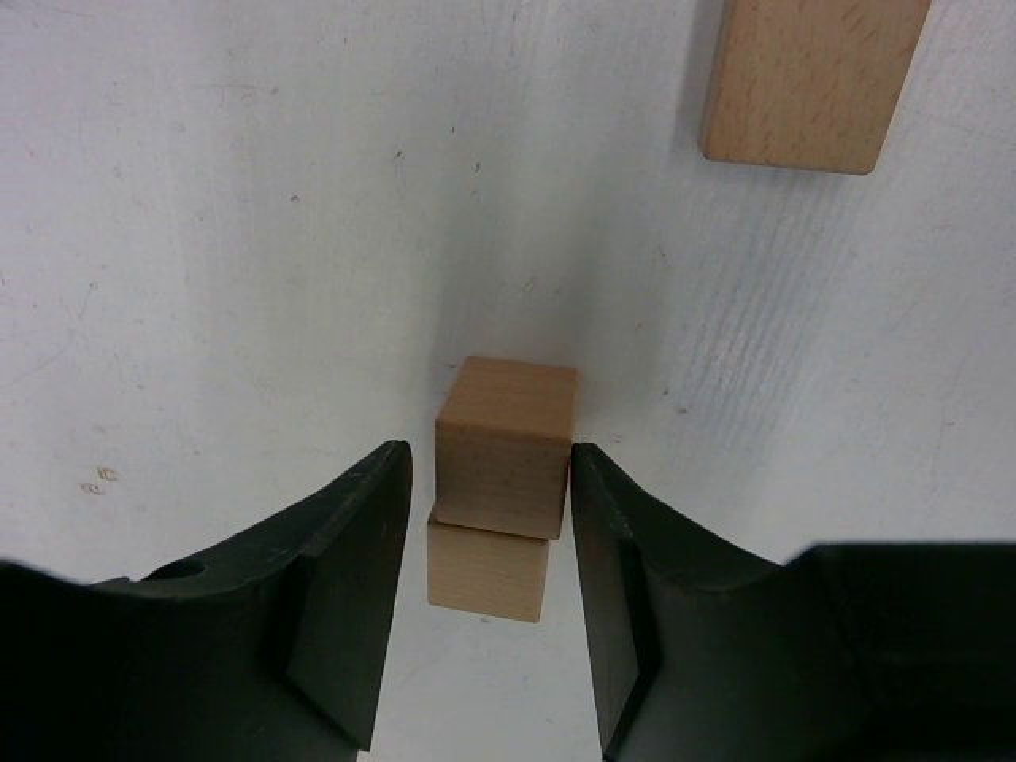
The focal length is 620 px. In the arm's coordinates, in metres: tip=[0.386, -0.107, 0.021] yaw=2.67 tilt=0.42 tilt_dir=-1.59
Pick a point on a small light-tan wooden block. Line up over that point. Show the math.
Small light-tan wooden block: at (810, 72)
Going straight down, the gripper lands at: (484, 488)
Offset right in the picture ≈ 0.057 m
Offset up in the picture ≈ 0.090 m
Picture right, in the arm's axes = (cos(yaw), sin(yaw)) = (cos(2.67), sin(2.67)) = (-0.891, 0.454)
Picture up, in the arm's axes = (-sin(yaw), cos(yaw)) = (-0.454, -0.891)
Move = offset right × picture right + offset up × picture up = 0.057 × (-0.891, 0.454) + 0.090 × (-0.454, -0.891) = (-0.092, -0.054) m
Goal = tip + move = (0.386, -0.107) + (-0.092, -0.054) = (0.294, -0.161) m
Distance to move = √((-0.092)² + (-0.054)²) = 0.107 m
Already lined up (within 0.02 m)? 0.107 ≥ 0.02, so no
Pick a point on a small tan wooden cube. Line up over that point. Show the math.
Small tan wooden cube: at (481, 572)
Going straight down, the gripper lands at: (484, 488)
Offset right in the picture ≈ 0.001 m
Offset up in the picture ≈ -0.020 m
Picture right, in the arm's axes = (cos(yaw), sin(yaw)) = (cos(2.67), sin(2.67)) = (-0.891, 0.454)
Picture up, in the arm's axes = (-sin(yaw), cos(yaw)) = (-0.454, -0.891)
Move = offset right × picture right + offset up × picture up = 0.001 × (-0.891, 0.454) + (-0.020) × (-0.454, -0.891) = (0.008, 0.018) m
Goal = tip + move = (0.386, -0.107) + (0.008, 0.018) = (0.394, -0.089) m
Distance to move = √(0.008² + 0.018²) = 0.01970 m
Already lined up (within 0.02 m)? 0.01970 < 0.02, so yes
